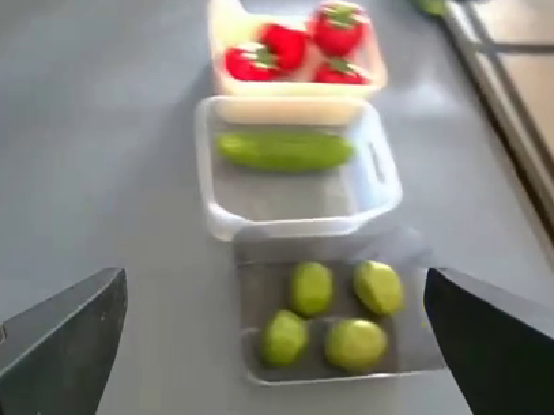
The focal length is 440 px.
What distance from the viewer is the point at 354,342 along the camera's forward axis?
426 mm

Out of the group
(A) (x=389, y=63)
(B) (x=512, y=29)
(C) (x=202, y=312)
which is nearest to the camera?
(C) (x=202, y=312)

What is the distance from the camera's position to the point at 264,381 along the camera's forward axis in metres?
0.423

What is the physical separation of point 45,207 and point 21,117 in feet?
0.403

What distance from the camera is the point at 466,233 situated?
561 mm

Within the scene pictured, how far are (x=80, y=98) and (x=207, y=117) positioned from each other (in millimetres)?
177

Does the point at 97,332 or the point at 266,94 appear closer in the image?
the point at 97,332

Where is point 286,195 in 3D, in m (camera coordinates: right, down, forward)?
(0.010, -0.014, 0.524)

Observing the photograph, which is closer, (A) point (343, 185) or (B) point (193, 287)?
(B) point (193, 287)

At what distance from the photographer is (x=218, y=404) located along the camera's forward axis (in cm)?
40.6

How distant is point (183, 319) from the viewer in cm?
43.5

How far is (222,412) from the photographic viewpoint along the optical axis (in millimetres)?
404

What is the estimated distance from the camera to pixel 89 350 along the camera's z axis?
0.082m

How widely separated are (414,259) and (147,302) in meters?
0.305

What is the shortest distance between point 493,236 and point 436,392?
0.712 ft

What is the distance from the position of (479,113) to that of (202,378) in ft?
1.762

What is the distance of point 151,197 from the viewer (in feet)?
1.595

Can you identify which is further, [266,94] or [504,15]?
[504,15]

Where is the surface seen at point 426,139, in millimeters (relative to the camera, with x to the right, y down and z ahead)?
(203, -92, 620)

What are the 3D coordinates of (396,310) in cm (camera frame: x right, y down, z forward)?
(12.6, 11.0, 47.5)

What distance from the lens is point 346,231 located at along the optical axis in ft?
1.648

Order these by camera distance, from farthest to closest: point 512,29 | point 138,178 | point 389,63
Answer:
point 512,29
point 389,63
point 138,178

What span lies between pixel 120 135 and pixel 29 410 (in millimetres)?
487
